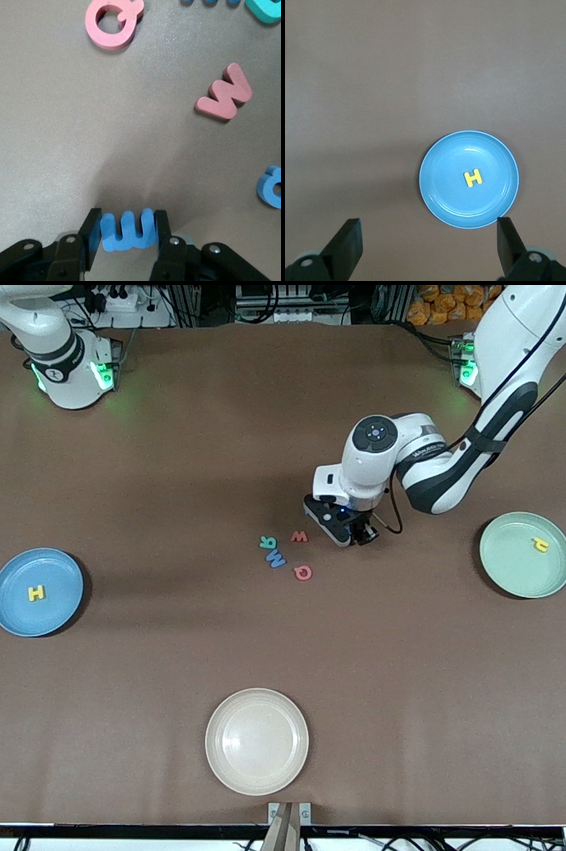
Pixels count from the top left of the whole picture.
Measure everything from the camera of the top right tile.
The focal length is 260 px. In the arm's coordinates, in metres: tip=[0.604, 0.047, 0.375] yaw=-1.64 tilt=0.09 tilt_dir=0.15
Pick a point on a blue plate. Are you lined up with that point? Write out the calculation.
Blue plate: at (445, 196)
Spot straight below the gripper: (443, 152)
Offset right in the image ≈ 0.003 m
Offset up in the image ≈ -0.091 m
Image right, in the arm's axes = (cos(yaw), sin(yaw)) = (cos(-1.64), sin(-1.64)) = (-0.069, -0.998)
Image up, in the arm's axes = (-sin(yaw), cos(yaw)) = (0.998, -0.069)
Move = offset right * image right + offset up * image up = 0.003 * (-0.069, -0.998) + (-0.091) * (0.998, -0.069) = (-0.091, 0.003) m
New position = tip + move = (0.604, 0.047) + (-0.091, 0.003) = (0.513, 0.050) m
Length of the move = sqrt((-0.091)^2 + 0.003^2) = 0.091 m
Lined up (within 0.02 m)? 0.091 >= 0.02, so no
